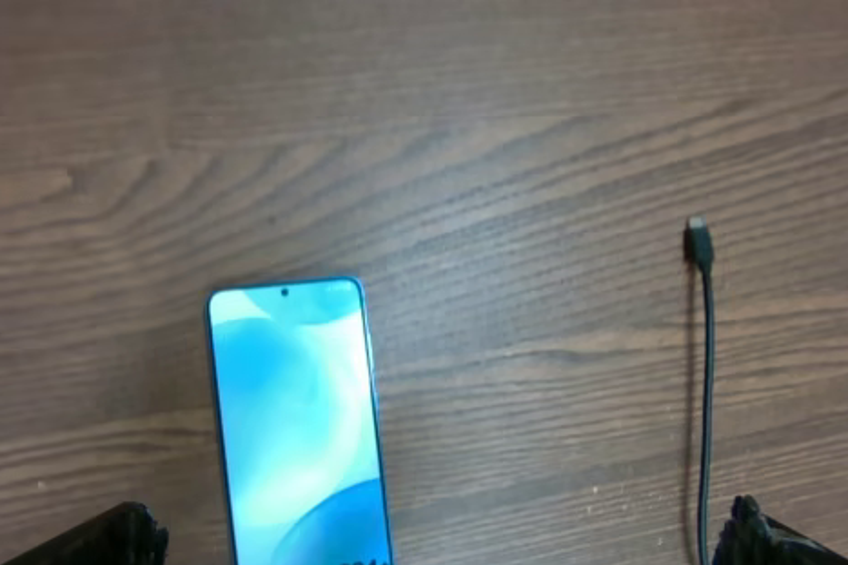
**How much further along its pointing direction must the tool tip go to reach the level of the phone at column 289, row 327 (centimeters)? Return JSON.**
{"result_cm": 18.5}

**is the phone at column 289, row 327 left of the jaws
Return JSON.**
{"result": true}

